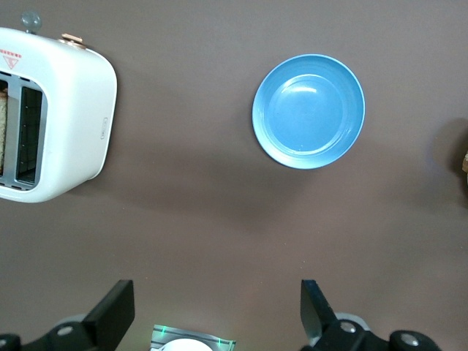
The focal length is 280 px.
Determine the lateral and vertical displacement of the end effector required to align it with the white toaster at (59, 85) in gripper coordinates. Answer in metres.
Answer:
Left: 0.212 metres, up: 0.161 metres
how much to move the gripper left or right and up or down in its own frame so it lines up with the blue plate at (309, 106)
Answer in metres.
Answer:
Right: 0.142 metres, up: 0.162 metres
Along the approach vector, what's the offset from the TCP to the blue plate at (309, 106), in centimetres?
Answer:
36.5 centimetres
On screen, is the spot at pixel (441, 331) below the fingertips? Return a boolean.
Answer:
True
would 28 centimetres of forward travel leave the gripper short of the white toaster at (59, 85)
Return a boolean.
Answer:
False
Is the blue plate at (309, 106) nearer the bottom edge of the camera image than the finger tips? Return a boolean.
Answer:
False
